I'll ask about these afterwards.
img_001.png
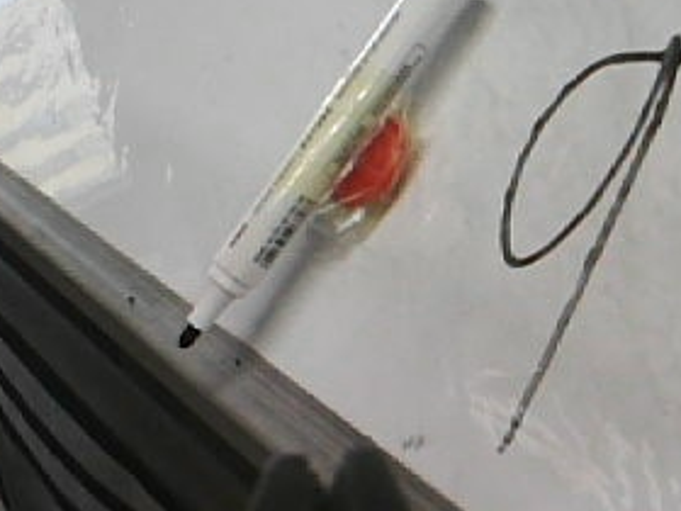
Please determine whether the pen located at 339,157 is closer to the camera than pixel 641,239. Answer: nope
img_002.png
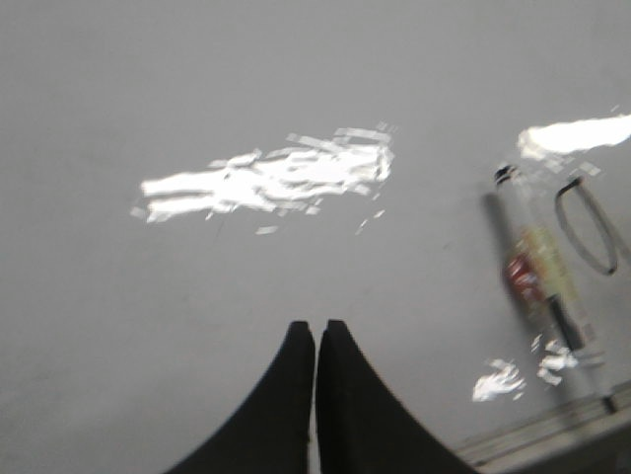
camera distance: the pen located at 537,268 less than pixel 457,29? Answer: yep
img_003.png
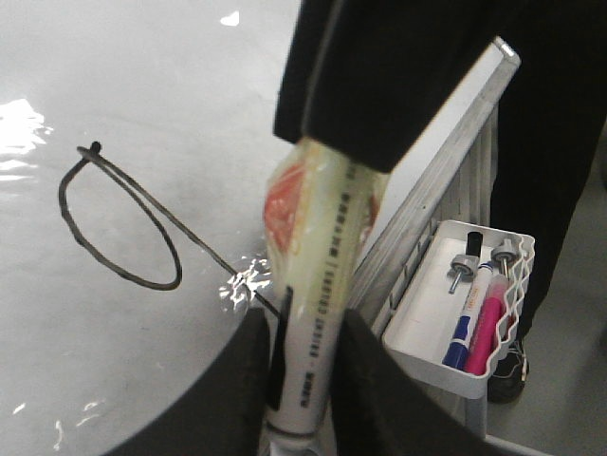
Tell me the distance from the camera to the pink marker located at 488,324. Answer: 418 mm
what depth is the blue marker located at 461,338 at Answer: 411 mm
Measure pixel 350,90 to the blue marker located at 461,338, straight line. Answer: 374 mm
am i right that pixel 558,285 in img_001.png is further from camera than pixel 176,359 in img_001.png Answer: nope
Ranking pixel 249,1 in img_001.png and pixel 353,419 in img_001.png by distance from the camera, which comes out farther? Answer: pixel 249,1 in img_001.png
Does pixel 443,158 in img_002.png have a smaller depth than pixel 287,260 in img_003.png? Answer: nope
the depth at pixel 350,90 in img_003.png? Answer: 87 mm
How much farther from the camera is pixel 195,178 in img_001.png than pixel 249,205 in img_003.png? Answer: 177 mm
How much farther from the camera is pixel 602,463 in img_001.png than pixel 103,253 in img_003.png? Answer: 87 mm
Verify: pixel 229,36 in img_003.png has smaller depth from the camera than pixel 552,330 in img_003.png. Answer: yep
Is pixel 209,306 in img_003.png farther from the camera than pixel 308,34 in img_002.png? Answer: nope
